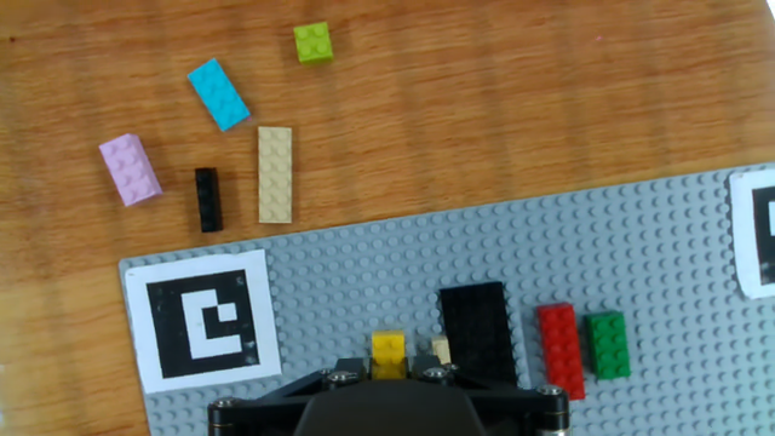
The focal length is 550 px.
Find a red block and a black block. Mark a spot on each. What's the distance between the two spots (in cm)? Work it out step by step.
Red block: at (555, 315), depth ≈ 27.4 cm
Black block: at (475, 314), depth ≈ 27.8 cm
Gap in the image plane ≈ 3.9 cm
Depth gap = 27.8 - 27.4 = 0.4 cm
Total distance = √(gap in the image plane² + depth gap²) = √(3.9² + 0.4²) = 3.9 cm
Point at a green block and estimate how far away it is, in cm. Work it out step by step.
Position in the image: (607, 332)
Edges: (603, 313), (613, 378)
Apparent size = √((613 - 603)² + (378 - 313)²) = 66 px
Real size ≈ 3.3 cm
Distance from the camera = focal length · real size / apparent size = 550 · 3.3 / 66 = 27.5 cm
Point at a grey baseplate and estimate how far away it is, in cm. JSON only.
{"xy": [618, 247], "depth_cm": 28.2}
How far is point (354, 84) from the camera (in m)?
0.277
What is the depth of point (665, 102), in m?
0.278
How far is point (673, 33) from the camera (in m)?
0.275
